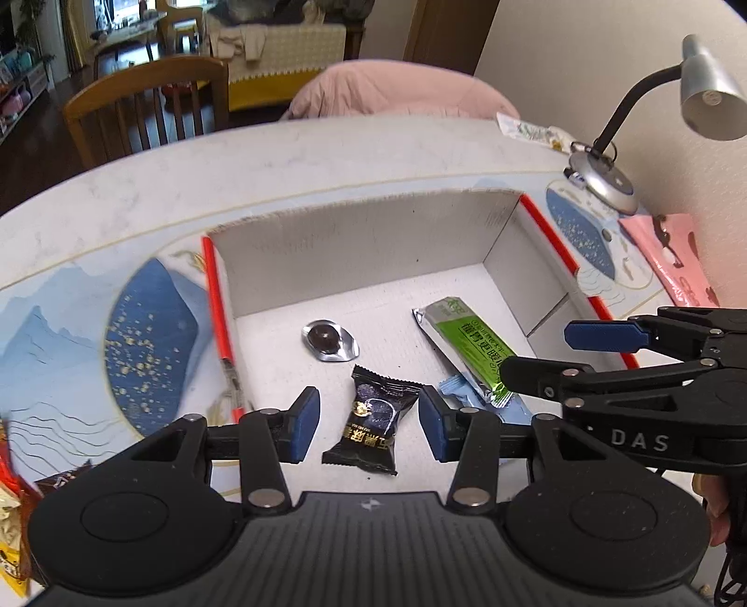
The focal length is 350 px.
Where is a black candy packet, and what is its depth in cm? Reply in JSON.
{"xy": [371, 420], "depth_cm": 24.1}
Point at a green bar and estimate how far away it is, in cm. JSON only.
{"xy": [467, 346], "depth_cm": 28.2}
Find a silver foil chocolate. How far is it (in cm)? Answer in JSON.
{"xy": [329, 339], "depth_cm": 29.4}
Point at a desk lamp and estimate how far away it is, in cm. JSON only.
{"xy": [602, 175], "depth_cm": 54.1}
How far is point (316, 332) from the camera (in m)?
0.29
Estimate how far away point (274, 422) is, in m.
0.10
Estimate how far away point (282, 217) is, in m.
0.23
